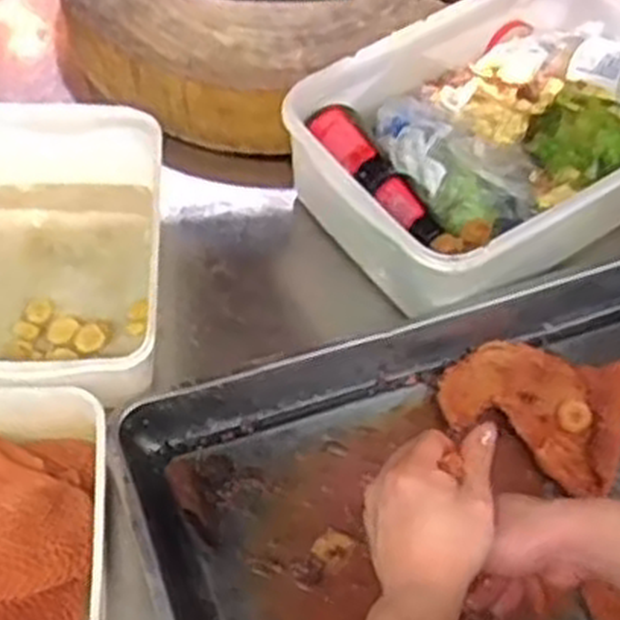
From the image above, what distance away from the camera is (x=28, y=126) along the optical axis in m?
0.941

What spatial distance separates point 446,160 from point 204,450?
1.133ft

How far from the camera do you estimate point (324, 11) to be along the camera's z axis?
1056 millimetres

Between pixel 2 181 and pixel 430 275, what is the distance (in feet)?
1.510

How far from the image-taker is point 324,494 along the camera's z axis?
31.36 inches

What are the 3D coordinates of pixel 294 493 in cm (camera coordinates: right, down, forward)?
(-1.4, 15.9, 79.9)

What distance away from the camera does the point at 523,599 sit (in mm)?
648

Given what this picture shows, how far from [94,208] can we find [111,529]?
0.381 meters

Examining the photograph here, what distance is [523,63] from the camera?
107.3 cm

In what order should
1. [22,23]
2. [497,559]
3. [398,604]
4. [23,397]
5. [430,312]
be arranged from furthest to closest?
[22,23] > [430,312] > [23,397] > [497,559] > [398,604]

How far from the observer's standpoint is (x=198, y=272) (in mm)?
953

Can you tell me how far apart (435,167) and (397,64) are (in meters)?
0.157

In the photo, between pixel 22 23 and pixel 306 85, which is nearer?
pixel 306 85

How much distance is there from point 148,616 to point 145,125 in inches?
18.85

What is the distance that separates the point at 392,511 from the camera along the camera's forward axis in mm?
582

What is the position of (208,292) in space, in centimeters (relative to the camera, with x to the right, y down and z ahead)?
(-10.1, -1.6, 94.3)

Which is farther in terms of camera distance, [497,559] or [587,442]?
[587,442]

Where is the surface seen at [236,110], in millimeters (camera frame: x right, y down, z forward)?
(-76, -201, 993)

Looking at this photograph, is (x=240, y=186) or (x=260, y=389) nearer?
(x=260, y=389)

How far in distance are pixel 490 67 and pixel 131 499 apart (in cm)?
61.4

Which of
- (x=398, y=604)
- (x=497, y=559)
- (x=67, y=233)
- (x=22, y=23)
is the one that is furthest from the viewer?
(x=22, y=23)

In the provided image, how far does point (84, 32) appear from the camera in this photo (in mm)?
1046

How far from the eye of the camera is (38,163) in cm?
97.5
